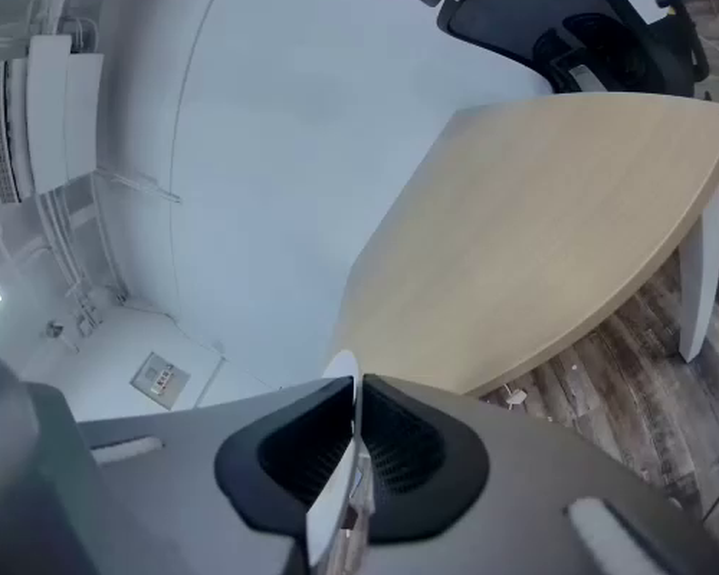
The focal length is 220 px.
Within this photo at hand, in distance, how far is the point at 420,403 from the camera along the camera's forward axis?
0.077 m

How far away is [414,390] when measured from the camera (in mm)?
90

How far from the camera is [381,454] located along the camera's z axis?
3.55 inches

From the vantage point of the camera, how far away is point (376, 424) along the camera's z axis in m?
0.095

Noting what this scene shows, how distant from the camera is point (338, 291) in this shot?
132.8cm

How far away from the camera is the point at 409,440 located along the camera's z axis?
0.072m
